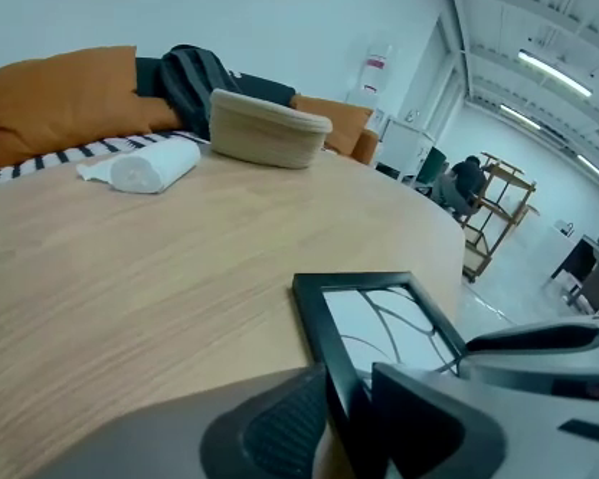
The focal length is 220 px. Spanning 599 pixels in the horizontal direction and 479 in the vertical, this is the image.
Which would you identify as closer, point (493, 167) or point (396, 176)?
point (493, 167)

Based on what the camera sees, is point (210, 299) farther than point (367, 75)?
No

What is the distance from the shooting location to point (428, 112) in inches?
128.28

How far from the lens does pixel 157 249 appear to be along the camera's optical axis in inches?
6.20

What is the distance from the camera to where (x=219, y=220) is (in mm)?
206

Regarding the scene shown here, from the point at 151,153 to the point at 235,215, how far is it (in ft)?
0.387

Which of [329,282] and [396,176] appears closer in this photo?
[329,282]

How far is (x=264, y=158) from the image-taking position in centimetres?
36.6

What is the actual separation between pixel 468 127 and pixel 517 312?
211.11 inches

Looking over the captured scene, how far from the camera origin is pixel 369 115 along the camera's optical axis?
1123mm

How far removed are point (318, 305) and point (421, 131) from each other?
2.889 m

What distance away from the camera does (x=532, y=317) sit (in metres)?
0.931

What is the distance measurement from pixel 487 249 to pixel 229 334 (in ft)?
5.399

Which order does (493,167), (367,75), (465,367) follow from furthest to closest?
(367,75), (493,167), (465,367)

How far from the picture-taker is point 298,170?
399 millimetres

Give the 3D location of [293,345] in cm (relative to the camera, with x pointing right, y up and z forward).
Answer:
(-0.5, -6.1, 11.7)

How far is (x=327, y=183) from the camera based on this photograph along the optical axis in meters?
0.379

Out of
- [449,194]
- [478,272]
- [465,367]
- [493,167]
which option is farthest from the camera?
[449,194]

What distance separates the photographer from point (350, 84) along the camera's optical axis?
1632mm

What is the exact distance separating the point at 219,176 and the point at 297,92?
1.411 m

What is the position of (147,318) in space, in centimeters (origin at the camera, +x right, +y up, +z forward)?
(-8.8, -4.3, 11.1)

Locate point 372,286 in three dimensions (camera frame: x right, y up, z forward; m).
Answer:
(0.049, -0.032, 0.139)

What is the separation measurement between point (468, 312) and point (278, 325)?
3.866 ft
